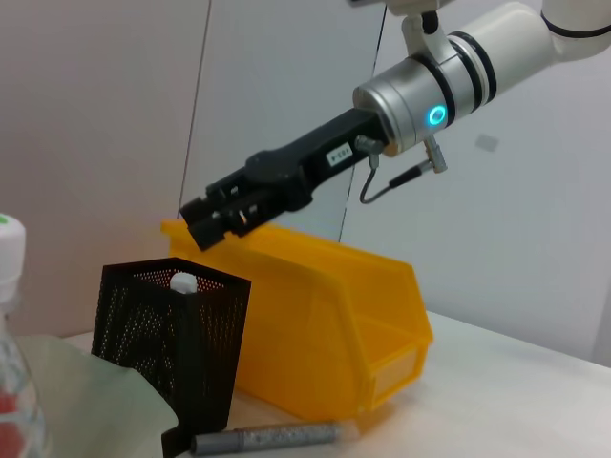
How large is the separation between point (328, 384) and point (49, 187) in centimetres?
27.8

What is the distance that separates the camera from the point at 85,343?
20.92 inches

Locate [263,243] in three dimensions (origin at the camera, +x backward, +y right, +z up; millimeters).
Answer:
(-609, -38, -13)

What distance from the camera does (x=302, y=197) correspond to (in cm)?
38.2

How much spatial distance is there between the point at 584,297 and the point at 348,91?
17.62 inches

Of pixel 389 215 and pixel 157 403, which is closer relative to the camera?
pixel 157 403

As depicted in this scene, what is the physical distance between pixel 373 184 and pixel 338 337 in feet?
1.817

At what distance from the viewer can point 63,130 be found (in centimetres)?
48.3

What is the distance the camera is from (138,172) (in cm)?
56.2

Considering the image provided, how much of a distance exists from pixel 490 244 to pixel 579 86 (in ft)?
0.821

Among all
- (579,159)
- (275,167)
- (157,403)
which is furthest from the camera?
(579,159)

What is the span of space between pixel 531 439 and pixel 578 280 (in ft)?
1.256

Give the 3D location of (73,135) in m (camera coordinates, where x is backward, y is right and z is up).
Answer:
(-0.491, -0.189, 0.080)

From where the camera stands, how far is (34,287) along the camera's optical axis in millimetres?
495

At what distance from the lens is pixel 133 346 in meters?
0.368

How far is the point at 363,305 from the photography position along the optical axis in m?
0.551

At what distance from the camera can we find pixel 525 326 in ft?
2.799

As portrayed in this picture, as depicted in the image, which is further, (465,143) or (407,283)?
(465,143)

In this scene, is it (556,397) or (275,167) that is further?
(556,397)

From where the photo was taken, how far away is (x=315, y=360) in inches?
17.31

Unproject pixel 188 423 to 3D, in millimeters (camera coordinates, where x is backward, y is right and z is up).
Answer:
(-378, -72, -124)

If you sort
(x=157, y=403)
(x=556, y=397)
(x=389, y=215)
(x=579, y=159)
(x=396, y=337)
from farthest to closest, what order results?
1. (x=389, y=215)
2. (x=579, y=159)
3. (x=556, y=397)
4. (x=396, y=337)
5. (x=157, y=403)

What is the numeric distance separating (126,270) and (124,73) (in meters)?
0.213
